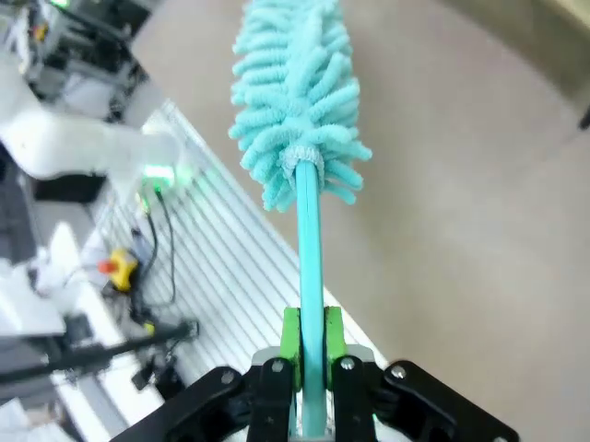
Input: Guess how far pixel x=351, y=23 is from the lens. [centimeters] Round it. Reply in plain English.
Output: The distance between the camera and pixel x=351, y=23 comes out to 42cm.
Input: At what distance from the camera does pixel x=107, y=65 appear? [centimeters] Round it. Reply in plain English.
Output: Pixel x=107, y=65 has a depth from the camera of 174cm.
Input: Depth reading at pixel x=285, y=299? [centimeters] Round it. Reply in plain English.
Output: Seen from the camera, pixel x=285, y=299 lies at a depth of 62cm.
